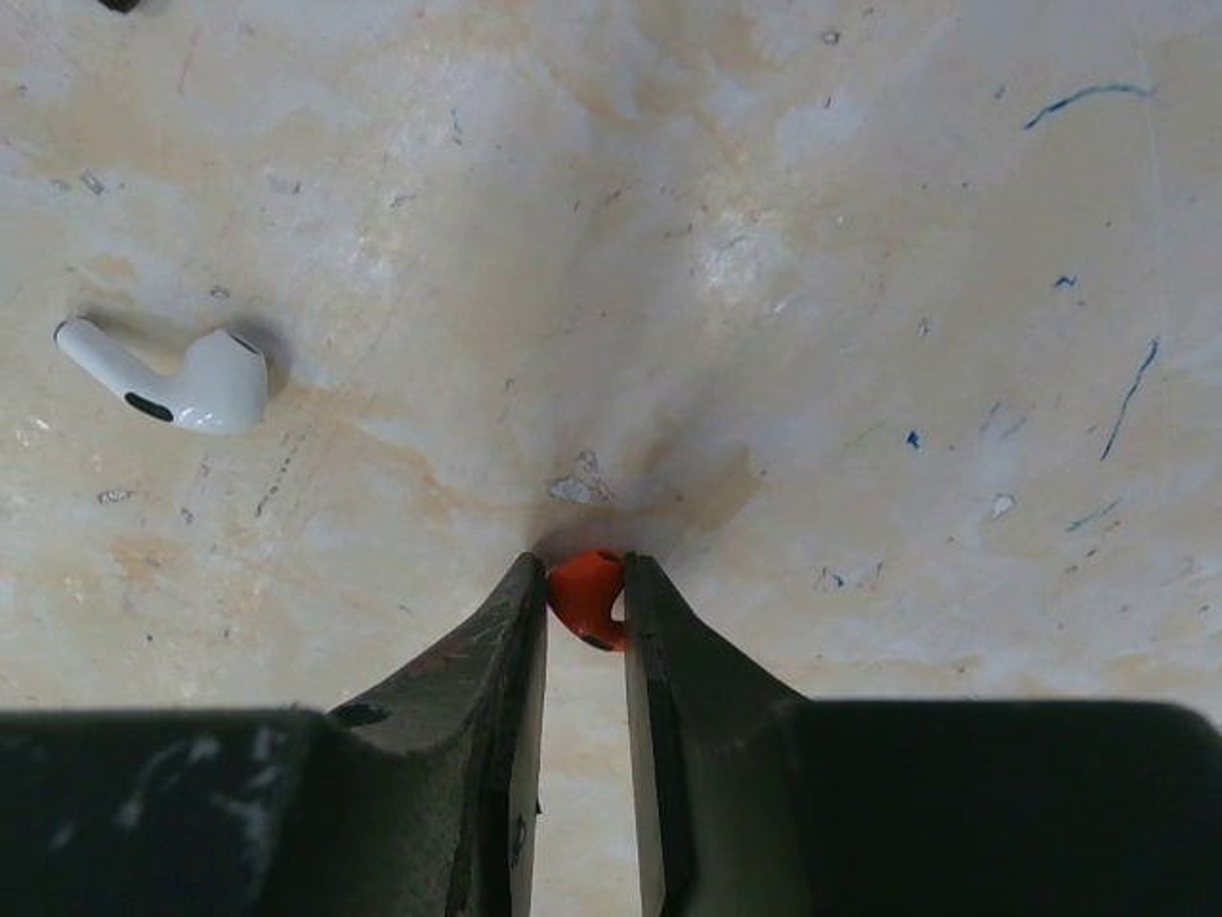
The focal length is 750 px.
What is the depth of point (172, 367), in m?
0.126
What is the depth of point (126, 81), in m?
0.103
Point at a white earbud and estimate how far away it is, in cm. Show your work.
Location: (218, 390)
Opposite edges: (89, 371), (266, 386)
Size in the image = √((266 - 89)² + (386 - 371)²) = 178 px
Physical size ≈ 2.7 cm
Distance = focal length × physical size / size in the image = 750 × 2.7 / 178 = 11.4 cm
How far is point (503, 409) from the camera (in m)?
0.132
